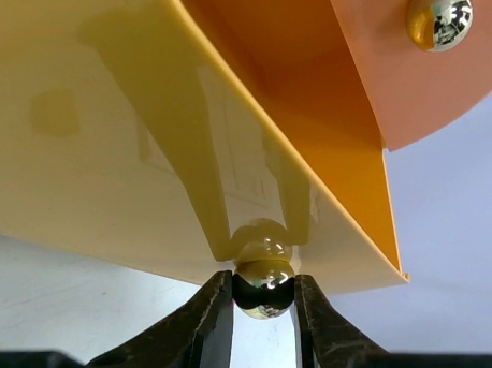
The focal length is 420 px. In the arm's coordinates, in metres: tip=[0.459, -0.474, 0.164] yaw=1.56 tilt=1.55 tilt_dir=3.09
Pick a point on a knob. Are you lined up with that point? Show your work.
Knob: pixel (263, 283)
Spot straight below the gripper: (0, 338)
Gap right in the picture: about -0.007 m (as if seen from straight overhead; perspective puts the point's pixel right of the landing spot)
Gap up in the picture: about -0.004 m
Picture right, in the arm's axes = (cos(yaw), sin(yaw)) = (cos(1.56), sin(1.56)) = (0.011, 1.000)
Picture up, in the arm's axes = (-sin(yaw), cos(yaw)) = (-1.000, 0.011)
Move = gap right * picture right + gap up * picture up = -0.007 * (0.011, 1.000) + (-0.004) * (-1.000, 0.011) = (0.004, -0.007) m
Goal = tip + move = (0.459, -0.474) + (0.004, -0.007) = (0.463, -0.481) m
Distance to move = sqrt(0.004^2 + (-0.007)^2) = 0.008 m
Lined up (within 0.02 m)? 0.008 < 0.02, so yes
